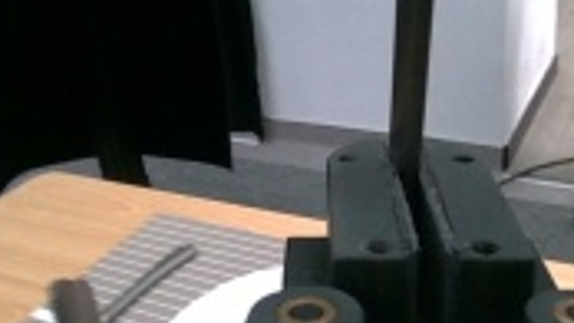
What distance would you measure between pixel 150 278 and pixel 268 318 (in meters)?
0.54

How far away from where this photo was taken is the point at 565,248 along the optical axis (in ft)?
5.36

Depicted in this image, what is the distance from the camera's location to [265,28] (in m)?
2.21

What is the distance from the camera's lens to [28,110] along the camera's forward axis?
1.47m

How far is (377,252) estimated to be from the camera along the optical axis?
0.08 m

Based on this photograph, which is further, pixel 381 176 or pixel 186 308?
pixel 186 308

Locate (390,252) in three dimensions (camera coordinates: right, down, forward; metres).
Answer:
(0.012, 0.010, 0.079)

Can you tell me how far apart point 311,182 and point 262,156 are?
0.27 meters

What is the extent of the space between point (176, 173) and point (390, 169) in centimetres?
217.4

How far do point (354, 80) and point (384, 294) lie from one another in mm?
2060

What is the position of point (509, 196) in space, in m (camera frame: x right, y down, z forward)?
(0.595, 0.092, 1.868)

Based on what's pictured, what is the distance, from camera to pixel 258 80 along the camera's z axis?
7.584 ft

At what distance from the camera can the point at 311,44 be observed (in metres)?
2.14

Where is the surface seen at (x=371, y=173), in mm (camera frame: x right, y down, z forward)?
(12, 2, 99)

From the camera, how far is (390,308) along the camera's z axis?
0.261 feet

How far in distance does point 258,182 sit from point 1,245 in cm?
146.7

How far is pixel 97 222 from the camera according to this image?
69.6 cm

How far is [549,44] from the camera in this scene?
2.37 m

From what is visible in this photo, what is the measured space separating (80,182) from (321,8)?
4.620 feet
